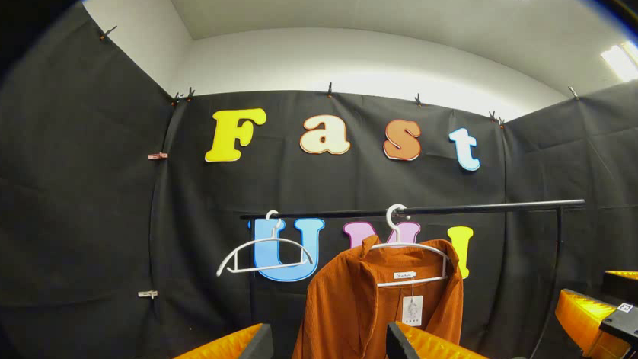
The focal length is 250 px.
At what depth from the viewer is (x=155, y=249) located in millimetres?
917

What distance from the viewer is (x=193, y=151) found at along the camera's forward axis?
1.118 meters

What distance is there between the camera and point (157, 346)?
0.704 meters

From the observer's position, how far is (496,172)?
1.121m

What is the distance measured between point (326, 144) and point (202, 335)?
1.243 m

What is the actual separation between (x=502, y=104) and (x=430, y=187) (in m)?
1.433

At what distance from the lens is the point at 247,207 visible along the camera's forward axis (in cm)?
105.5

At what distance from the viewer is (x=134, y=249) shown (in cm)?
80.4

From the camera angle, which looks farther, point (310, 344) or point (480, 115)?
point (480, 115)

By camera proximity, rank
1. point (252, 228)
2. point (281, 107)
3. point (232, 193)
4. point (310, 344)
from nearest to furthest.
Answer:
point (310, 344), point (252, 228), point (232, 193), point (281, 107)

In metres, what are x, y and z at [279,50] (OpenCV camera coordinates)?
(-0.349, -1.271, 1.809)

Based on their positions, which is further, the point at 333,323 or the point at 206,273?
the point at 206,273

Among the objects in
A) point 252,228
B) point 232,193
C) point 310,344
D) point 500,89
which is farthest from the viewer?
point 500,89

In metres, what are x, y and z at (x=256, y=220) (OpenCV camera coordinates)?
(-0.272, 0.197, 1.023)

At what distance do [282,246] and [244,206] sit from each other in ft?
0.891

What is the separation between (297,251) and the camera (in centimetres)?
99.2

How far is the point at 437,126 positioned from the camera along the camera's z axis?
4.001ft

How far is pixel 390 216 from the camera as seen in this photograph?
52.0 centimetres

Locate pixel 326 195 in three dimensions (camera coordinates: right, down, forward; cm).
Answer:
(3.6, 8.1, 110.0)

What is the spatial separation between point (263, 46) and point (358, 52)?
820 millimetres

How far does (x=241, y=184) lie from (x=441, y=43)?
2.344 meters

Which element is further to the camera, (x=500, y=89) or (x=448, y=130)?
(x=500, y=89)

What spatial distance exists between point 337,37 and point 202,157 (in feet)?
5.707
